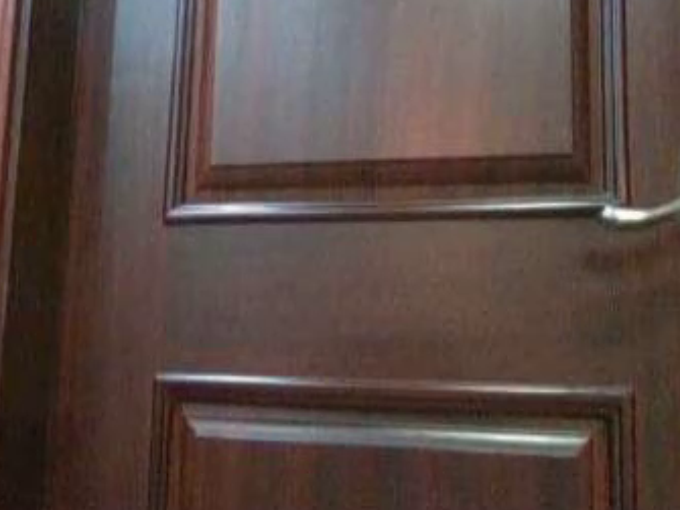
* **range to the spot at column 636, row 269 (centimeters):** 64.8
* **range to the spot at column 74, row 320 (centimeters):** 67.5
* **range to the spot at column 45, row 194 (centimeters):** 65.3
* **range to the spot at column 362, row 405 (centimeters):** 63.9
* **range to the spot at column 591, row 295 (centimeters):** 64.5
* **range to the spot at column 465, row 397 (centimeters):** 63.4
